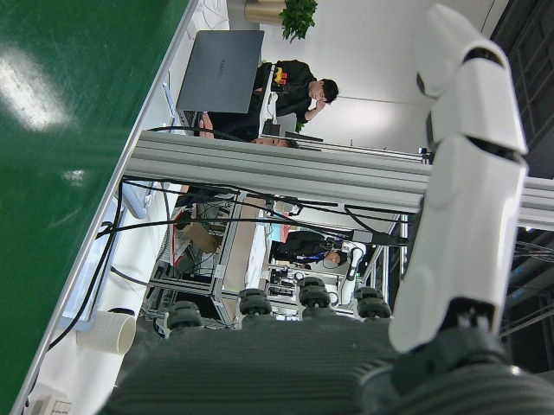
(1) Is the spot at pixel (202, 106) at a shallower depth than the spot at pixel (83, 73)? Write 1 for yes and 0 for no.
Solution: 0
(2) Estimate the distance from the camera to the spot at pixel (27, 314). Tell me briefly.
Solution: I'd estimate 261 millimeters.
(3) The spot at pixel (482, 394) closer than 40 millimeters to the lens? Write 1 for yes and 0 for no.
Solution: 0
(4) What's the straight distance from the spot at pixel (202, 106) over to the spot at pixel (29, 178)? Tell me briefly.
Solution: roughly 993 millimeters
